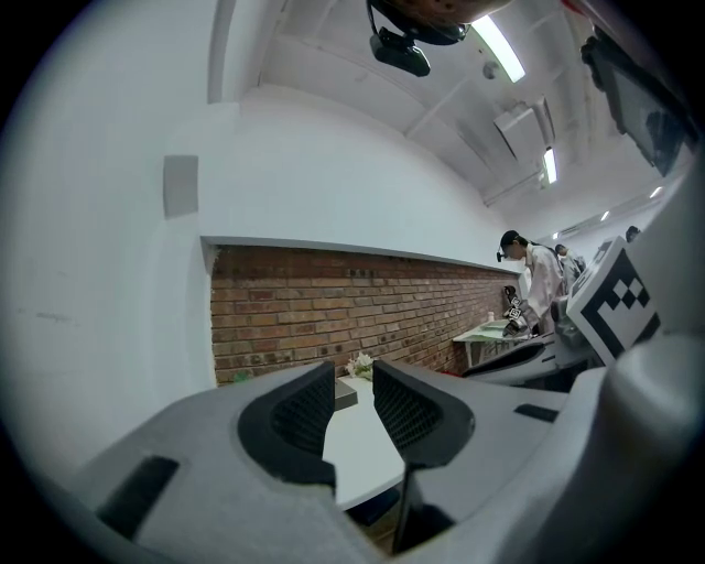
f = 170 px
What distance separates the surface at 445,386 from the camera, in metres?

About 0.068 m.

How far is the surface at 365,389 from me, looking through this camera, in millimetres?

About 611 mm.

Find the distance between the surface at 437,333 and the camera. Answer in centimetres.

About 121.5 cm.

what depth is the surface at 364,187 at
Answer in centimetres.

About 99.8 cm.

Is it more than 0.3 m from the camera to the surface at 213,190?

Yes.

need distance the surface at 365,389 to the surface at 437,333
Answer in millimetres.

About 874 mm.

